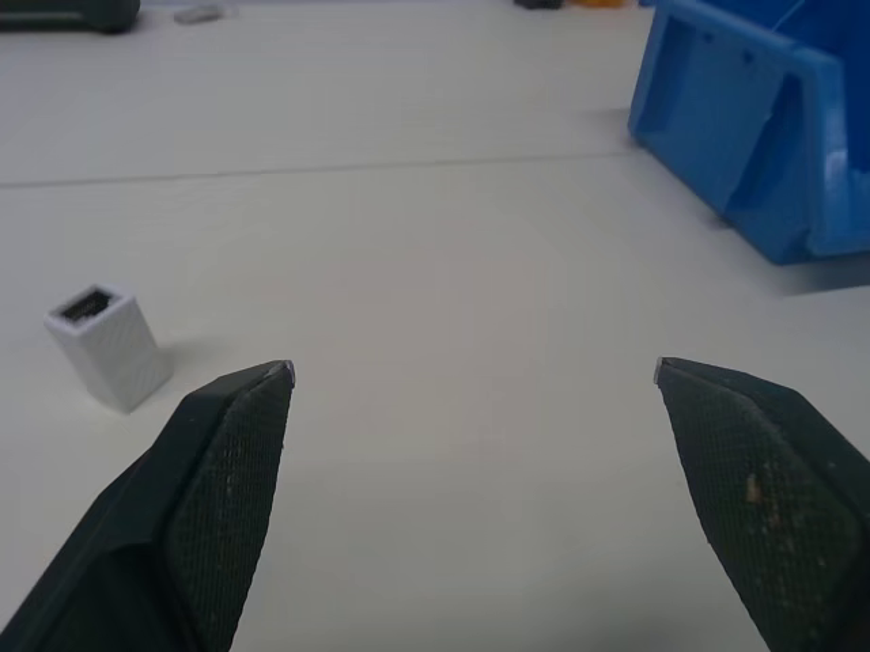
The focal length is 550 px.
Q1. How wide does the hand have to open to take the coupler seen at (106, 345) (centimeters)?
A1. ~2.7 cm

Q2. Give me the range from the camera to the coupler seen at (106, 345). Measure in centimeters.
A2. ~17.6 cm

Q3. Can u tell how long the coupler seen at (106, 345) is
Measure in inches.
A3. ~1.7 in

